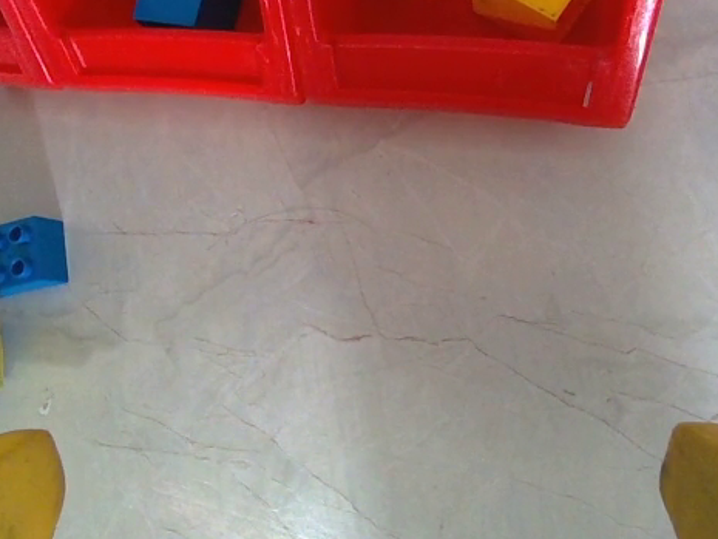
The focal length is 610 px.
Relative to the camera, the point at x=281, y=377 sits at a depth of 26cm.
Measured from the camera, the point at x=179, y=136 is 29cm away.
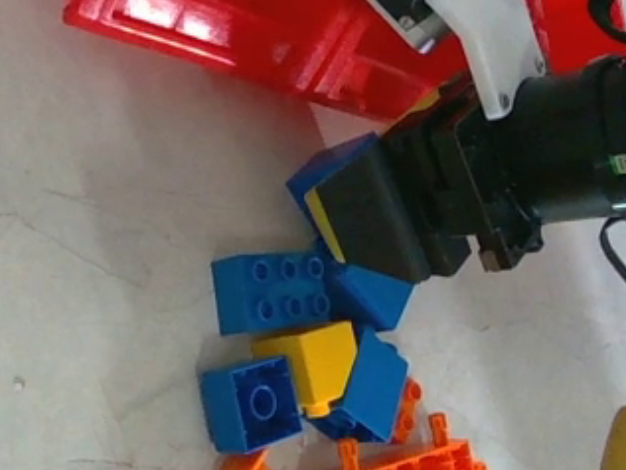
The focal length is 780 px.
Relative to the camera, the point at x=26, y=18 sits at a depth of 29cm.
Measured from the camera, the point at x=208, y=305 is 33cm away.
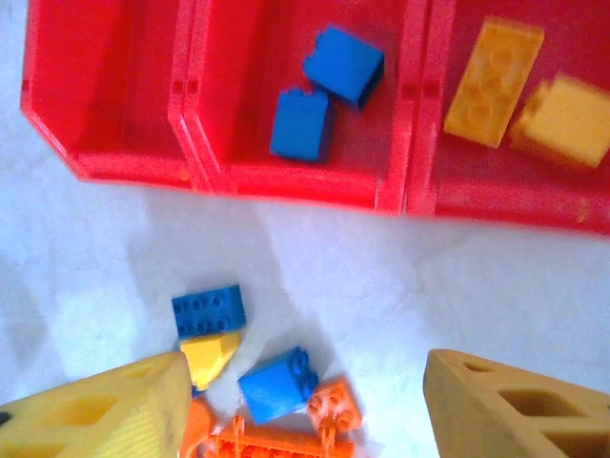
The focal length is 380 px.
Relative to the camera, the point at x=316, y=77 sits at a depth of 23cm.
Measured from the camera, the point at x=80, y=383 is 7cm away.
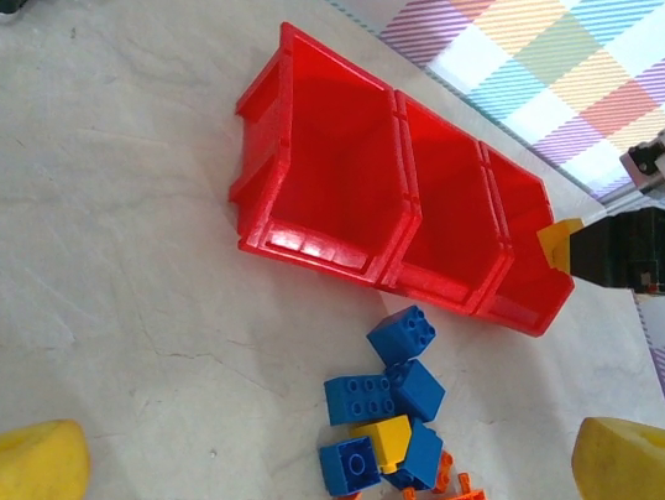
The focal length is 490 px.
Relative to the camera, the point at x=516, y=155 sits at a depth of 79cm.
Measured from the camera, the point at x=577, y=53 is 70cm away.
